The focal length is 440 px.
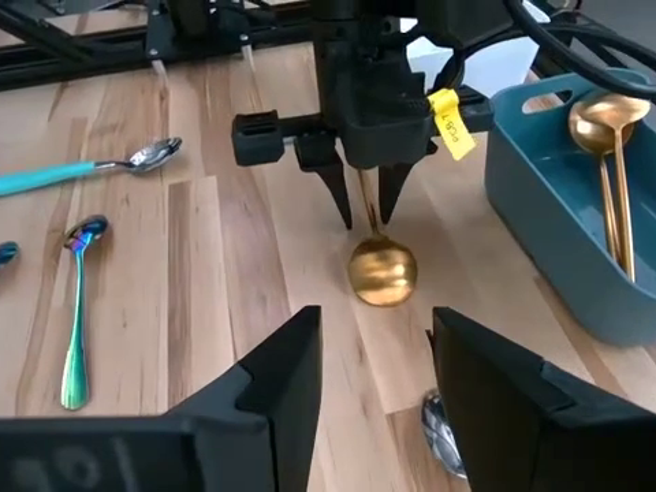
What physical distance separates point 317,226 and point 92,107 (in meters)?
0.320

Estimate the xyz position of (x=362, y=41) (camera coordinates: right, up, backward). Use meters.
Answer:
(0.021, 0.122, -0.262)

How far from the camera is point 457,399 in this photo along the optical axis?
0.286 ft

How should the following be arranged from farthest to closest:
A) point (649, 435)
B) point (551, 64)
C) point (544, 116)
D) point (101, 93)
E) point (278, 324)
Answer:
point (101, 93)
point (551, 64)
point (544, 116)
point (278, 324)
point (649, 435)

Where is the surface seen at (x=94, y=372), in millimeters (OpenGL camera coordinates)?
(-158, -86, -303)

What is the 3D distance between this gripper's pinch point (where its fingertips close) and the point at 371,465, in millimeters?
183

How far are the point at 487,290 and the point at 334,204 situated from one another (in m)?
0.146

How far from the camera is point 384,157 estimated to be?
0.256 m

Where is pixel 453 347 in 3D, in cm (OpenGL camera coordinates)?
(2.5, -2.0, -8.8)

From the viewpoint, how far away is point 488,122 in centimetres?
30.1

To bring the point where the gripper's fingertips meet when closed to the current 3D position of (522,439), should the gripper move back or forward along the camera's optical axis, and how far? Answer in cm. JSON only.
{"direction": "back", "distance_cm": 4.7}

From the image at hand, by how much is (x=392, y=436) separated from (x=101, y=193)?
33.1cm

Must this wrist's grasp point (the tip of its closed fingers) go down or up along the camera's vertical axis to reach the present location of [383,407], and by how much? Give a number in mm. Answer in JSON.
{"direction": "down", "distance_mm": 83}

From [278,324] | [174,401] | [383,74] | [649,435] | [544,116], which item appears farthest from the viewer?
[544,116]

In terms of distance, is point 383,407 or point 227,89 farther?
point 227,89

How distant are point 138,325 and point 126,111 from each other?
0.921 ft

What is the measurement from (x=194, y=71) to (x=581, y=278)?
0.474 meters

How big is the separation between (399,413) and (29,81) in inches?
22.20

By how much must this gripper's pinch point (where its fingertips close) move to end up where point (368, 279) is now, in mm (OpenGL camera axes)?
(15, -6, -209)

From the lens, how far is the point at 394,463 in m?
0.255

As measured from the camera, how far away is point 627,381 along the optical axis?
0.900ft

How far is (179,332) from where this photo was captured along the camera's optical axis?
0.318 metres

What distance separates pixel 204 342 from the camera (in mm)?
312

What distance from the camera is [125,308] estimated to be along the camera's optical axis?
1.093ft

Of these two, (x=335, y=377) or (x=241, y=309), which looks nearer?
(x=335, y=377)

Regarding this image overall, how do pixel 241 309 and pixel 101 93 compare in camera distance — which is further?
pixel 101 93

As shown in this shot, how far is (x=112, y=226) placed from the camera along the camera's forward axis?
387 mm
